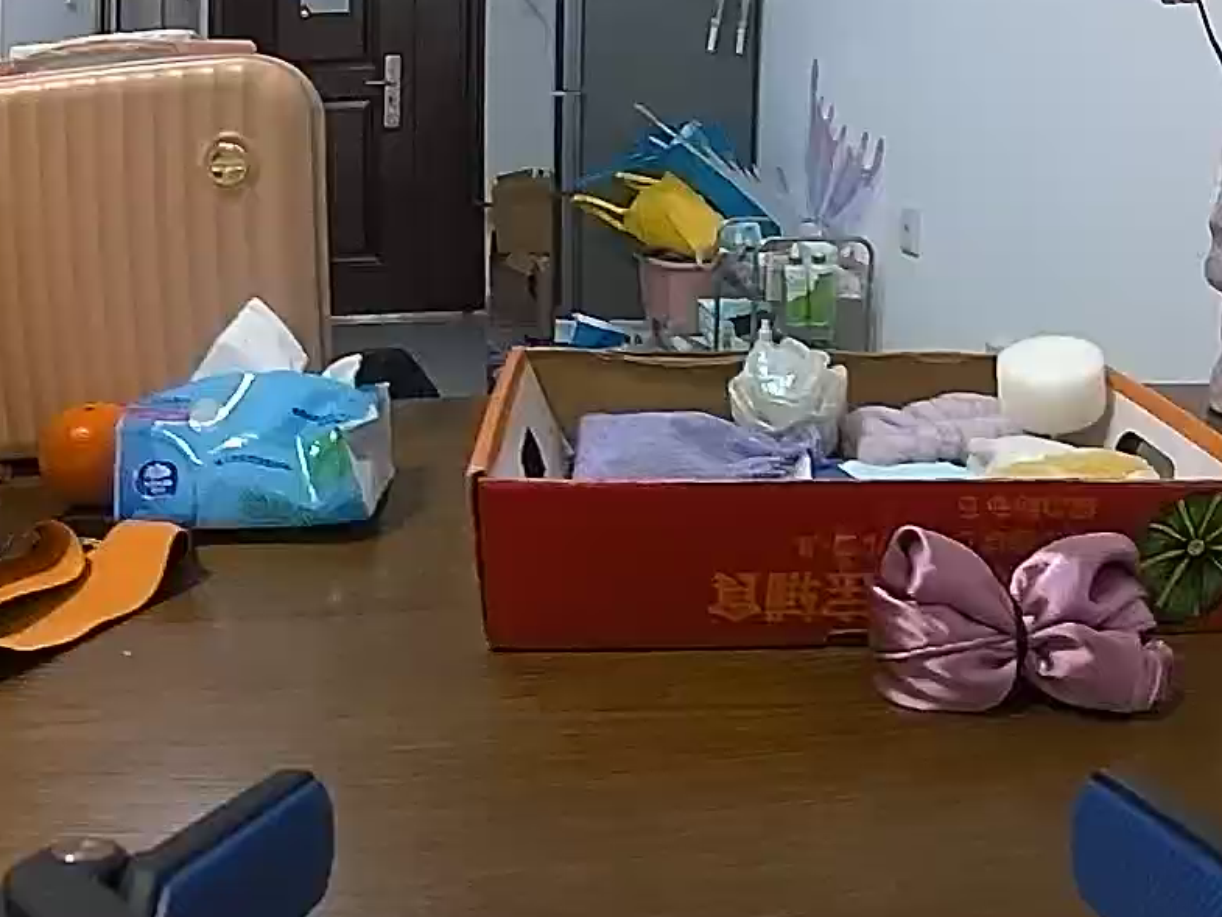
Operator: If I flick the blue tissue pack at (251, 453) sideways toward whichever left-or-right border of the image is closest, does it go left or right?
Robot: left
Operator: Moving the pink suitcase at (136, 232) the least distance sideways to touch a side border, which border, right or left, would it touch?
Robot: left
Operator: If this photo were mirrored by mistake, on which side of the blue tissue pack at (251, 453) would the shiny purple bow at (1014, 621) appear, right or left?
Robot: left
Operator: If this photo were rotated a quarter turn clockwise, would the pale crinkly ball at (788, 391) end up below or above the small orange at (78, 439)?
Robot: below
